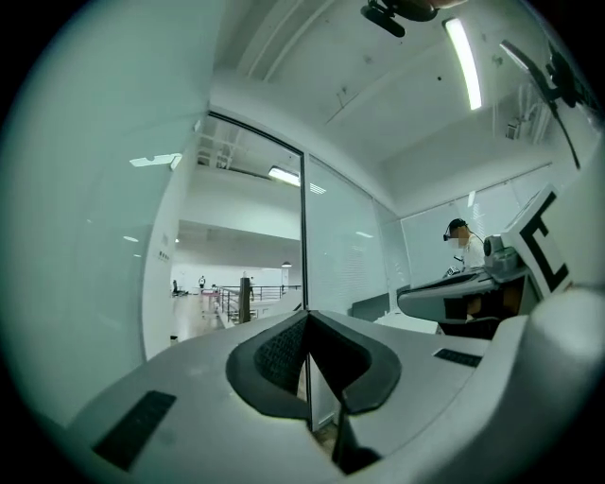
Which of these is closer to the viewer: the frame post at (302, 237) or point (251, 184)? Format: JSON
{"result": "frame post at (302, 237)"}
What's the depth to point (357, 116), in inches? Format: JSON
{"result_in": 71.5}
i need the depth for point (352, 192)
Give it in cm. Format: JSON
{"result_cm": 155.5}
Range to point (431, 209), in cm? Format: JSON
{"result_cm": 218.6}
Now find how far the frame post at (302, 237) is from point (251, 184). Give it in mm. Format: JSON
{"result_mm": 2277}
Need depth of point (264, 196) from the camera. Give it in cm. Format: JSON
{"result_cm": 277.3}
